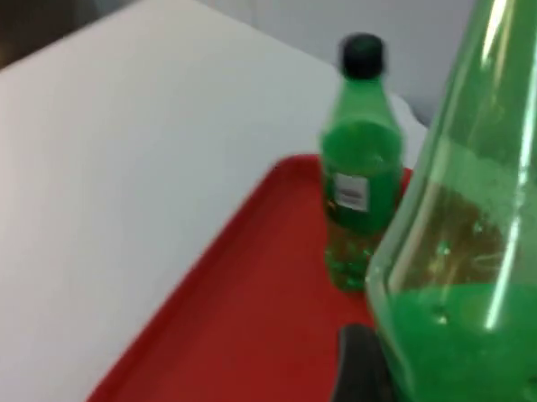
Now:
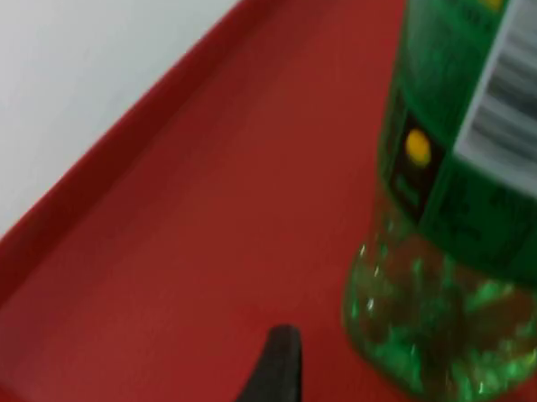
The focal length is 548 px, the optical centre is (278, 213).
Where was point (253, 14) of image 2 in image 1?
[229, 229]
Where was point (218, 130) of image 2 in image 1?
[210, 295]
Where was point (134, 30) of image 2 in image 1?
[169, 239]
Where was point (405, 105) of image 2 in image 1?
moved
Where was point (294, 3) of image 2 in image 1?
[251, 217]
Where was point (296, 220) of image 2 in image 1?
[244, 341]
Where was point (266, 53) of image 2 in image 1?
[235, 249]
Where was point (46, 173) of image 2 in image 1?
[130, 323]
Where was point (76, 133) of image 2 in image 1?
[142, 301]
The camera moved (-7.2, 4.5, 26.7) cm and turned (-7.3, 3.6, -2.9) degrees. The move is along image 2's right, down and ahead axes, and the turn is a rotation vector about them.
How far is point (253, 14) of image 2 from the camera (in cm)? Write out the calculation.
Match in image 1: (229, 229)
Lens distortion: small
Corrected for the turn = (229, 229) rotated by (7.3, -3.6, 2.9) degrees = (195, 155)
Shift in y = 155 - 14 = 141 px
Pixels from centre = 155 - 213 = -58 px
Depth = (focal length * move down - pixels from centre * move ahead) / shift = (548 * 4.5 - (-58) * 26.7) / 141 = (2466 - (-1548.6)) / 141 = 4014.6 / 141 = 28.5 cm
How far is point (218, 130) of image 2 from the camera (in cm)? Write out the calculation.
Match in image 1: (210, 295)
Lens distortion: small
Corrected for the turn = (210, 295) rotated by (7.3, -3.6, 2.9) degrees = (173, 221)
Shift in y = 221 - 130 = 91 px
Pixels from centre = 221 - 213 = 8 px
Depth = (focal length * move down - pixels from centre * move ahead) / shift = (548 * 4.5 - 8 * 26.7) / 91 = (2466 - 213.6) / 91 = 2252.4 / 91 = 24.8 cm
